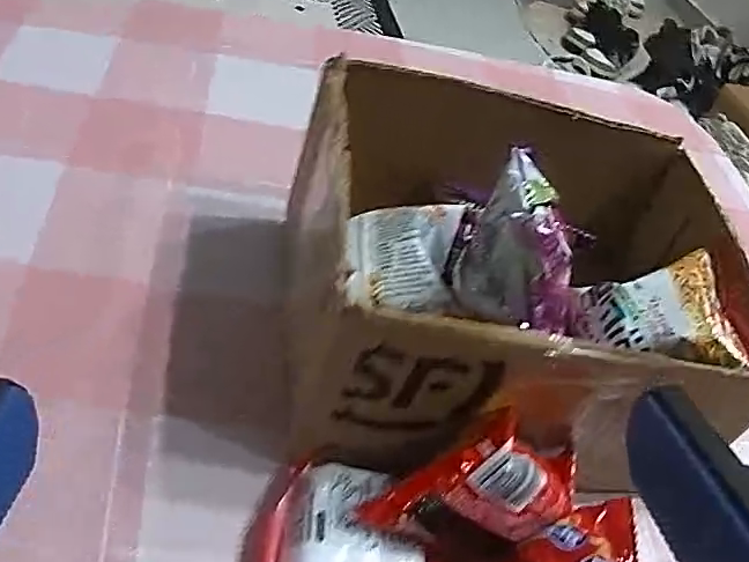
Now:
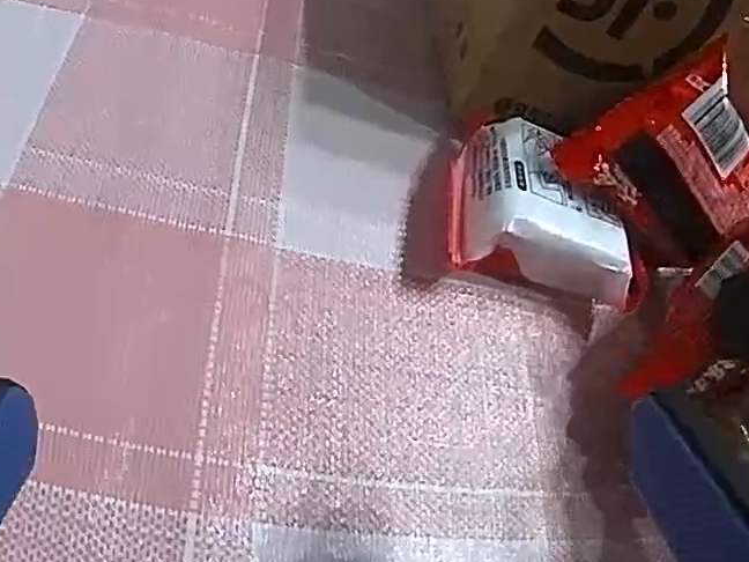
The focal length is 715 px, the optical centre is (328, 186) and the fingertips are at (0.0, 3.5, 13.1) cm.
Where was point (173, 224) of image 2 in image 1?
out of view
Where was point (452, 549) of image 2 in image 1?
out of view
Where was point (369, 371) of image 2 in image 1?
out of view
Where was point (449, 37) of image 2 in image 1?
[293, 366]
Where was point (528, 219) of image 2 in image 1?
out of view
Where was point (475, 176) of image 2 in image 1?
[291, 521]
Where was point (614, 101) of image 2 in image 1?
[419, 442]
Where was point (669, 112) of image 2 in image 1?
[456, 477]
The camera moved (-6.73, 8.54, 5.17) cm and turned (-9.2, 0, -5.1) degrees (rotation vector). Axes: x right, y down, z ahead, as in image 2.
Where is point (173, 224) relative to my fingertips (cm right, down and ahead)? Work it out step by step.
Match in image 1: out of view, so can't triangulate
Depth ≈ 18.5 cm
Right of the camera = (x − centre x) × depth / focal length = (173 − 328) × 18.5 / 715 = -4.0 cm
Down from the camera = (y − centre y) × depth / focal length = (224 − 186) × 18.5 / 715 = 1.0 cm
Offset = (right, down, depth) − fingertips = (-4.0, 1.0, 18.5) − (0.0, 3.5, 13.1) = (-4.0, -2.5, 5.4) cm
Would closing now pinch that exact spot? no
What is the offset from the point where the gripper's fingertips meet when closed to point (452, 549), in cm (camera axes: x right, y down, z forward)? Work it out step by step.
Match in image 1: out of view, so can't triangulate
Depth ≈ 14.8 cm
Right of the camera ≈ 2.9 cm
Down from the camera ≈ 8.4 cm
Offset = (right, down, depth) − fingertips = (2.9, 8.4, 14.8) − (0.0, 3.5, 13.1) = (2.9, 4.9, 1.7) cm
Would closing now pinch that exact spot? no
